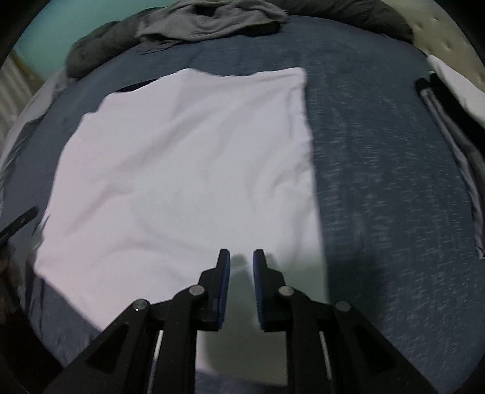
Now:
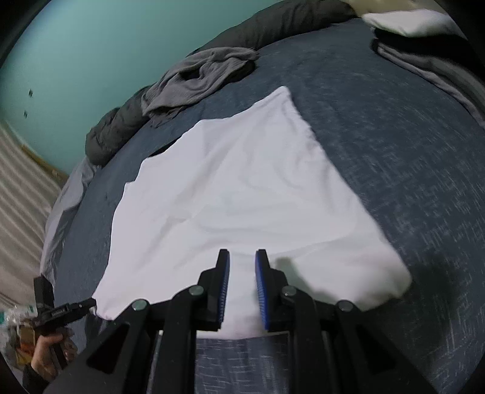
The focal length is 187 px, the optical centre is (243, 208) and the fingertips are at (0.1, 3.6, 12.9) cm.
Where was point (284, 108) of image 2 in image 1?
[290, 98]
